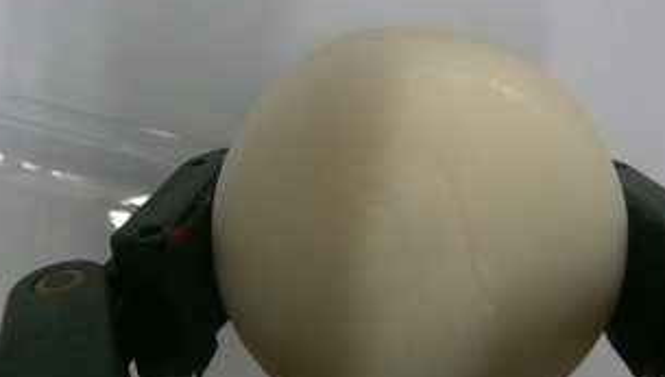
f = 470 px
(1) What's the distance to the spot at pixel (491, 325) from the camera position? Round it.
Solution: 6 cm
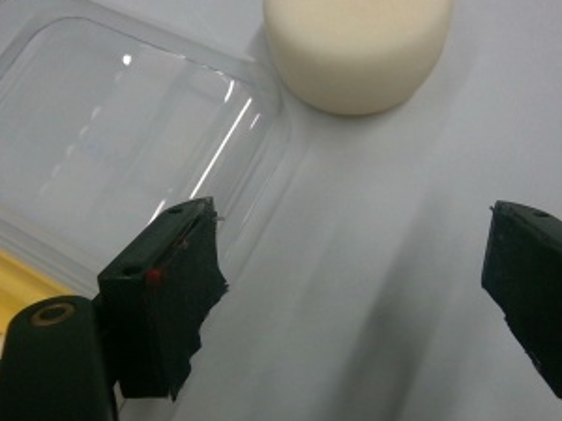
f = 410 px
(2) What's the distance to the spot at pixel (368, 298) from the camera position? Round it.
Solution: 14 cm
